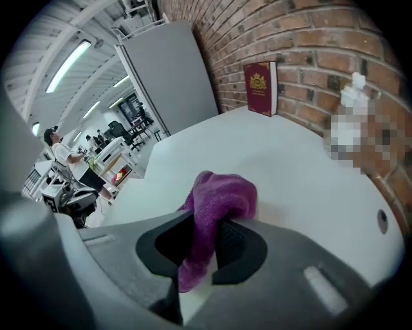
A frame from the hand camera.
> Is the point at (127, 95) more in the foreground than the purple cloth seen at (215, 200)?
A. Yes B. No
B
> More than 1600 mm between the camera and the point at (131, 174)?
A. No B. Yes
A
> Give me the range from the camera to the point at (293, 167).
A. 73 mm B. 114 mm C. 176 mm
C
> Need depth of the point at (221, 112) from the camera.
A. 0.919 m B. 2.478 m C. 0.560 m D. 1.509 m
A
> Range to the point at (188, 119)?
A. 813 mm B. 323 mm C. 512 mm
A
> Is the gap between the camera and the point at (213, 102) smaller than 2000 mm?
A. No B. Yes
B
